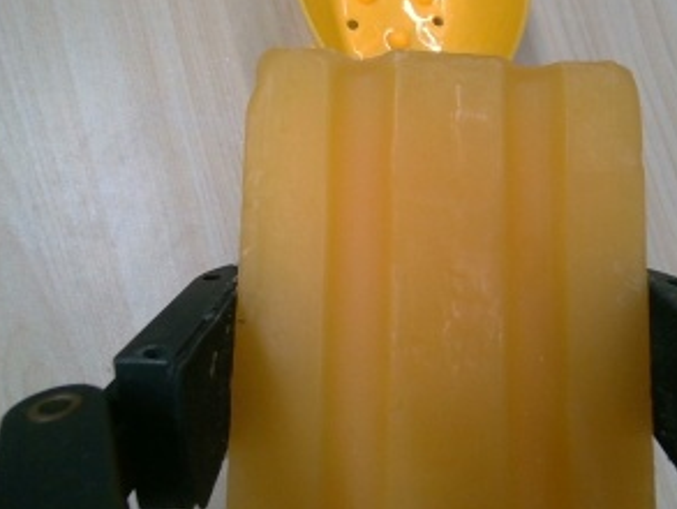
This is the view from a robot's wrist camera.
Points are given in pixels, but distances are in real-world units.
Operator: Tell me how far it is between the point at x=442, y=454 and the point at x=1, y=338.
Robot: 0.173 metres
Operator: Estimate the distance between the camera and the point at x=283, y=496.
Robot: 0.079 metres
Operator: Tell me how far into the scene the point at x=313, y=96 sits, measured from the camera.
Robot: 0.085 metres
